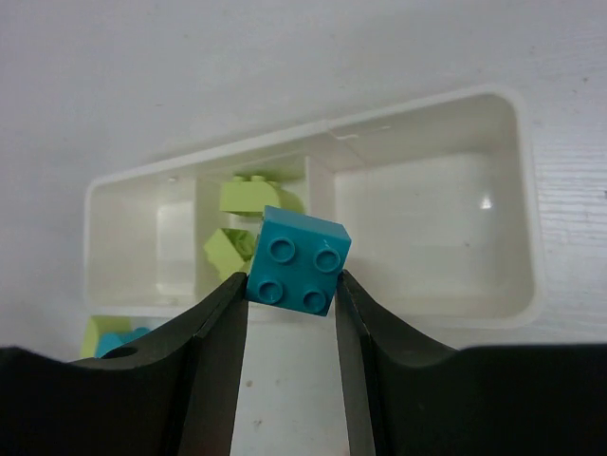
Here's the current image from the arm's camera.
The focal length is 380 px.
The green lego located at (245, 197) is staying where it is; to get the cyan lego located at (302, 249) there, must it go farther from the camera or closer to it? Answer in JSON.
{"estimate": "farther"}
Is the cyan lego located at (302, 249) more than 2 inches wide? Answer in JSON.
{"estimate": false}
